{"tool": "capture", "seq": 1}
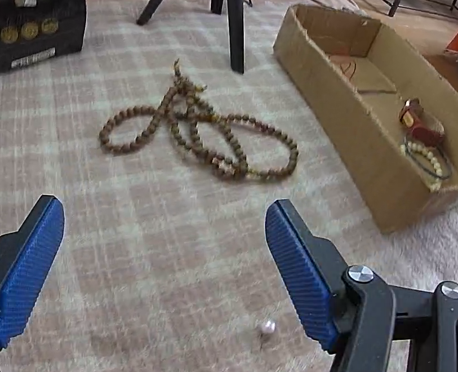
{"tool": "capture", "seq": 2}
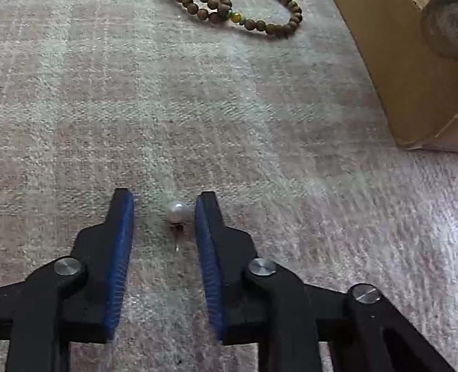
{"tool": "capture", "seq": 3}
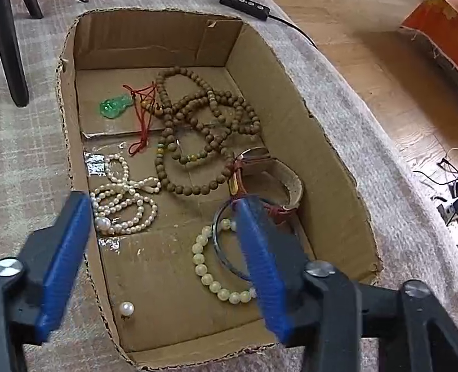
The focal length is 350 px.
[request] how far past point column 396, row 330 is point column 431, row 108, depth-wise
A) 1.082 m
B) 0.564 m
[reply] A
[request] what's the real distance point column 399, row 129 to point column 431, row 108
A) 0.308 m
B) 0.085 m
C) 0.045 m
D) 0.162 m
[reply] A
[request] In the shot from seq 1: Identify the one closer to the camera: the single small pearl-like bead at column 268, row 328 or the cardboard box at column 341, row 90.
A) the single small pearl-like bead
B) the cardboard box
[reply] A
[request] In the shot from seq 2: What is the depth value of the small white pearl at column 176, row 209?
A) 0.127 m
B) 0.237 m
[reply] A
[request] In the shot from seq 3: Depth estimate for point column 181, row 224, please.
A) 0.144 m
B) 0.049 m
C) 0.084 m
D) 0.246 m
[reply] D
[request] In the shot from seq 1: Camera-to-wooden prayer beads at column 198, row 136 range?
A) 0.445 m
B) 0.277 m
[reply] B
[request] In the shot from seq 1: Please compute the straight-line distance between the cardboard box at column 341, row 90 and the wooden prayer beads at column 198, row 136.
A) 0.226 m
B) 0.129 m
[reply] B
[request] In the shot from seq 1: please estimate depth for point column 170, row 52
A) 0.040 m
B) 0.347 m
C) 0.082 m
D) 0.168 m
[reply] B
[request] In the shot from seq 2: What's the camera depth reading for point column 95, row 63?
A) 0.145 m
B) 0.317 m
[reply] A
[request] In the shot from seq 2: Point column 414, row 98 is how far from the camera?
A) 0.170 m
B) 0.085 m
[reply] A
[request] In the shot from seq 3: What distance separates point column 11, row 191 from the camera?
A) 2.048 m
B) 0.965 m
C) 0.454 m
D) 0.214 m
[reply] D
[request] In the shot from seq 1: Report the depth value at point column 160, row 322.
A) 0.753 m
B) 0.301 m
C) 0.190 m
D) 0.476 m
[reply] C
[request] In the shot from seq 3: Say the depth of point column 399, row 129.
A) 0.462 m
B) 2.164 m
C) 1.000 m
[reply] C
